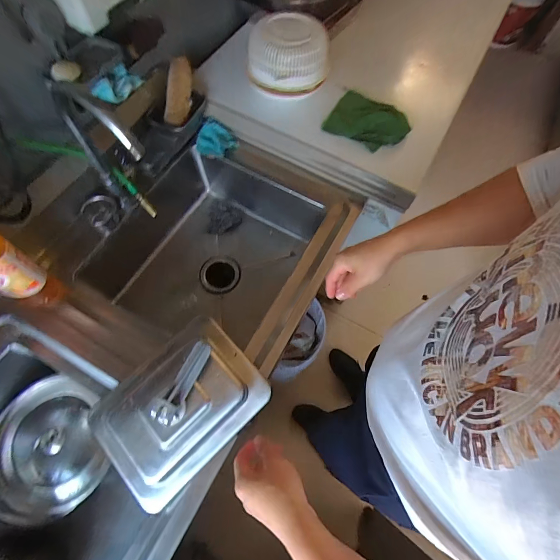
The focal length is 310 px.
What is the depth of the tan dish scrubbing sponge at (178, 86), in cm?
72.3
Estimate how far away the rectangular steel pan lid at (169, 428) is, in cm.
51.4
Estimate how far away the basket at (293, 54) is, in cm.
71.2
